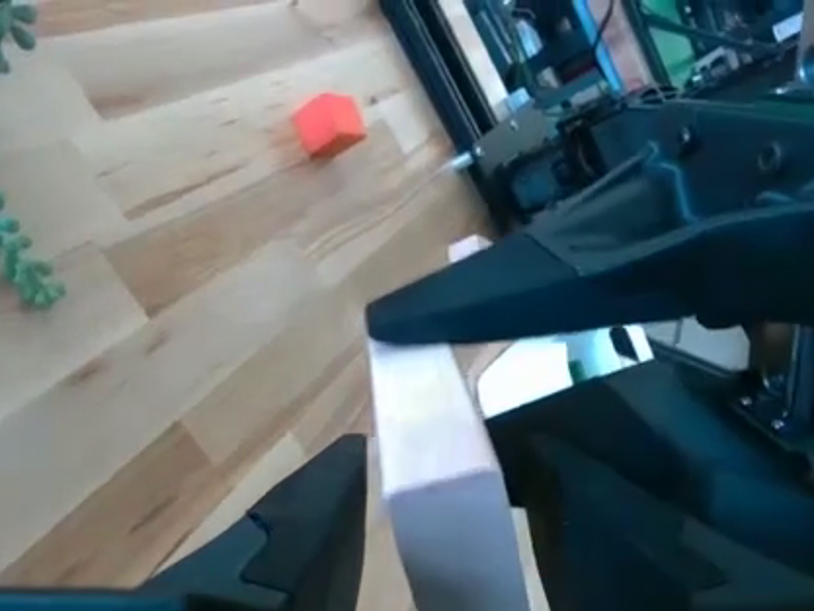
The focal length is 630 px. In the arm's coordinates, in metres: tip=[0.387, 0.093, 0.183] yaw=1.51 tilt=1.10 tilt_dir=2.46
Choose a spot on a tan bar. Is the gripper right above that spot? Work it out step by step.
Tan bar: at (442, 496)
Spot straight below the gripper: (18, 570)
Error right in the image ≈ -0.021 m, after correcting for the viewing angle (in raw pixels, the point is right of the landing spot)
Error up in the image ≈ -0.011 m, after correcting for the viewing angle (in raw pixels, the point is above the landing spot)
Image right, in the arm's axes = (cos(yaw), sin(yaw)) = (cos(1.51), sin(1.51)) = (0.061, 0.998)
Image up, in the arm's axes = (-sin(yaw), cos(yaw)) = (-0.998, 0.061)
Move = error right × image right + error up × image up = -0.021 × (0.061, 0.998) + (-0.011) × (-0.998, 0.061) = (0.010, -0.022) m
Target = tip + move = (0.387, 0.093) + (0.010, -0.022) = (0.397, 0.071) m
Distance to move = √(0.010² + (-0.022)²) = 0.024 m
Lined up (within 0.02 m)? 0.024 ≥ 0.02, so no
